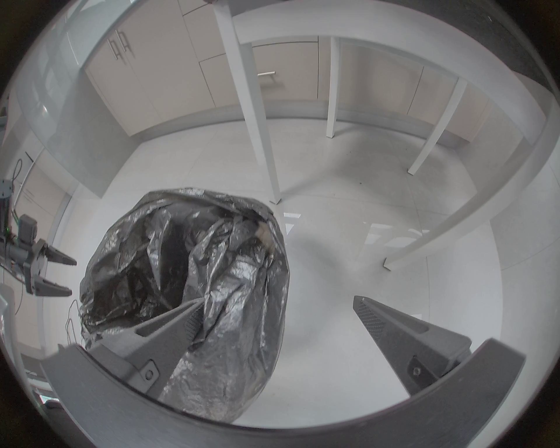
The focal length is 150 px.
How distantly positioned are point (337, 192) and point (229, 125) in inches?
24.70

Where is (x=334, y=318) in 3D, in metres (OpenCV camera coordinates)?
(0.115, 0.197, 0.276)

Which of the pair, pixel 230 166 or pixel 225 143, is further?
pixel 225 143

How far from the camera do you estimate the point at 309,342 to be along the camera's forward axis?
0.261 metres

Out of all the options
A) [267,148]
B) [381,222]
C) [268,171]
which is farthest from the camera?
[381,222]

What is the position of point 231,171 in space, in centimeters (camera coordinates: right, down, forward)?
(-16.9, -18.3, 49.1)

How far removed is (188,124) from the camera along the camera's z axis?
69.1 centimetres

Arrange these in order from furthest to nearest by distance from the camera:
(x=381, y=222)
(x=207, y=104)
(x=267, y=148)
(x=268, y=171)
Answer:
(x=207, y=104)
(x=381, y=222)
(x=268, y=171)
(x=267, y=148)

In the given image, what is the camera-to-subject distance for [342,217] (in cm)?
37.3

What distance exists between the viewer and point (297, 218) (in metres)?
0.385

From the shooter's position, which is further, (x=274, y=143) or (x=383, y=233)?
(x=274, y=143)

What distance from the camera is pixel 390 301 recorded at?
27.3 cm

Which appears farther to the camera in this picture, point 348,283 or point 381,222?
point 381,222

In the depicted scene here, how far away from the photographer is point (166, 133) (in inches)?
29.44

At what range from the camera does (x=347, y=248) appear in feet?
1.109

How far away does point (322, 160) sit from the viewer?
1.541ft

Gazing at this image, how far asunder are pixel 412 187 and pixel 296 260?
0.454 metres

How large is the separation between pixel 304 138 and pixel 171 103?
27.16 inches

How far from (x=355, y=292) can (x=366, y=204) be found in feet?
0.769

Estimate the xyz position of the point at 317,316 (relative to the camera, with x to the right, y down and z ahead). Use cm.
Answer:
(7.7, 19.3, 28.2)

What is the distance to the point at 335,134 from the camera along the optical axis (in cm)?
53.4

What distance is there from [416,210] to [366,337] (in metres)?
0.375

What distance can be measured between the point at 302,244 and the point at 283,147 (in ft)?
1.219
